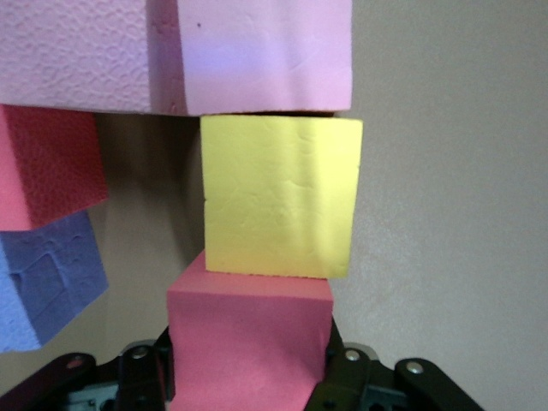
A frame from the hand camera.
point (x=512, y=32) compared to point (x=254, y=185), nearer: point (x=254, y=185)
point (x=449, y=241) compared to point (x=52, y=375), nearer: point (x=52, y=375)
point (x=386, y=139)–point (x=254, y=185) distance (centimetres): 8.8
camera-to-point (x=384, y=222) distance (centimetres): 18.5
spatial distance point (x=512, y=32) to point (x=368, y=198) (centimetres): 10.3
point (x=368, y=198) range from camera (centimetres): 18.2
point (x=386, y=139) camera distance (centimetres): 17.4
